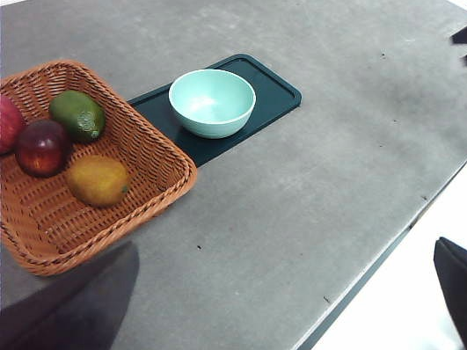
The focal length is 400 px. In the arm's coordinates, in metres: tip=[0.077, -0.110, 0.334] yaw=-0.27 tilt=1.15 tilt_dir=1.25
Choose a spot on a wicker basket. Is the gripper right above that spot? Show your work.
Wicker basket: at (51, 232)
Spot straight below the gripper: below the picture
Offset right in the picture ≈ -0.234 m
Offset up in the picture ≈ 0.188 m
Picture right, in the arm's axes = (cos(yaw), sin(yaw)) = (cos(-0.27), sin(-0.27)) = (0.964, -0.267)
Picture up, in the arm's axes = (-sin(yaw), cos(yaw)) = (0.267, 0.964)
Move = offset right * picture right + offset up * picture up = -0.234 * (0.964, -0.267) + 0.188 * (0.267, 0.964) = (-0.175, 0.244) m
Target = tip + move = (0.077, -0.110) + (-0.175, 0.244) = (-0.098, 0.134) m
Length of the move = sqrt((-0.175)^2 + 0.244^2) = 0.300 m
Lined up (within 0.02 m)? 0.300 >= 0.02, so no
